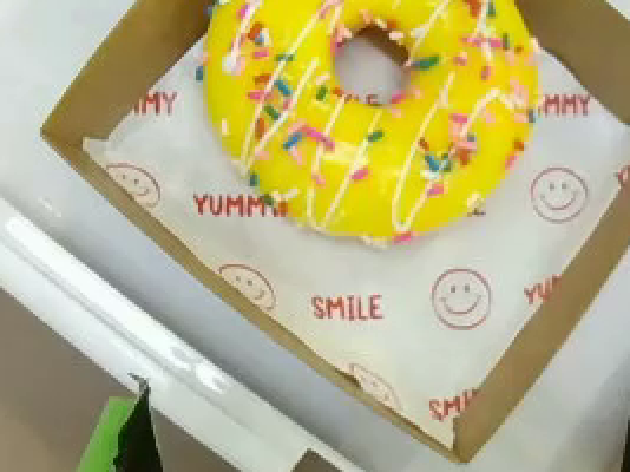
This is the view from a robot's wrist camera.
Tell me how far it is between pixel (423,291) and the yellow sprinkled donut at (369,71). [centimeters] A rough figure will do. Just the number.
7

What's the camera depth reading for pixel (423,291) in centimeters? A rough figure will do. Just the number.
24

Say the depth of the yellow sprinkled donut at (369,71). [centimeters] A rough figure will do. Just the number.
24

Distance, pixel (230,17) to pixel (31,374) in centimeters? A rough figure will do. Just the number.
12

